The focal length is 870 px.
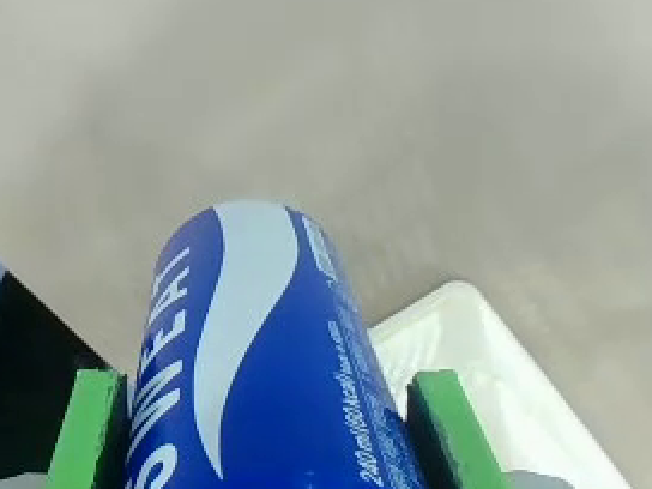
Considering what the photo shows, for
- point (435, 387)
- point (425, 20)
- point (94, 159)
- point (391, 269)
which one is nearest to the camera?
point (435, 387)

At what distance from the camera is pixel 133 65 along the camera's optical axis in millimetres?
472

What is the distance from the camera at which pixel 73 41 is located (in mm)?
464

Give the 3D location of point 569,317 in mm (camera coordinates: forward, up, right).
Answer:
(561, -49, 161)

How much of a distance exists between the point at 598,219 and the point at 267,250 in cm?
40.1

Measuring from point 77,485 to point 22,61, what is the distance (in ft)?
1.351

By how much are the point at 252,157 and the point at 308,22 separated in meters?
0.088

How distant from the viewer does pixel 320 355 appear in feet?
0.440

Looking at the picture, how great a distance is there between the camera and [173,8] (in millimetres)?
454

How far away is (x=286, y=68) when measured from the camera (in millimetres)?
473

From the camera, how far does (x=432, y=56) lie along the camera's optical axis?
46.8 cm

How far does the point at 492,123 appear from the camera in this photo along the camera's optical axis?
488 millimetres

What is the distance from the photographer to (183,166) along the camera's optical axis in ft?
1.660

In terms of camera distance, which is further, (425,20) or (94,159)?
(94,159)

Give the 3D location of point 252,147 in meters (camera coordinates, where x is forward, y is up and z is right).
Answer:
(0.499, 0.056, -0.042)

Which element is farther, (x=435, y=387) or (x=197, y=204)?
(x=197, y=204)

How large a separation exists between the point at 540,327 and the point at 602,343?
0.049 meters

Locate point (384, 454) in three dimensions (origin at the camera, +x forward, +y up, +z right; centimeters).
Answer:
(11.8, -2.9, 0.8)

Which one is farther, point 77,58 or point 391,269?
point 391,269

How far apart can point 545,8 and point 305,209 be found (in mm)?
183

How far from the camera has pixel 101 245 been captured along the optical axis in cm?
53.8

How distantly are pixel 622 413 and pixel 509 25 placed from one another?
30.8 cm

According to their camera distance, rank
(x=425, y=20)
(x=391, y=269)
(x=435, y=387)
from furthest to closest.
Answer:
(x=391, y=269) → (x=425, y=20) → (x=435, y=387)
